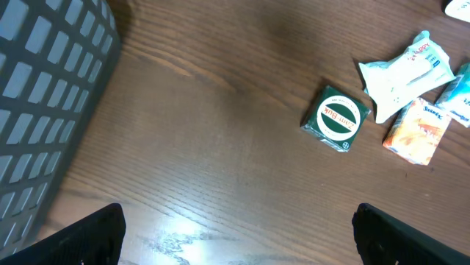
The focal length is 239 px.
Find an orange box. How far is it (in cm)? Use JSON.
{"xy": [417, 131], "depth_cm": 29.7}
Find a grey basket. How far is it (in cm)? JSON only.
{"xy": [44, 96], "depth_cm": 19.8}
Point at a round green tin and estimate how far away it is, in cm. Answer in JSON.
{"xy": [336, 119], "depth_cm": 29.6}
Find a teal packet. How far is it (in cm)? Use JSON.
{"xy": [402, 72], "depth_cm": 30.0}
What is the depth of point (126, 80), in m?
0.314
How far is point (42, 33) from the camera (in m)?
0.173
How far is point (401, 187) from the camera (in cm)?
32.0
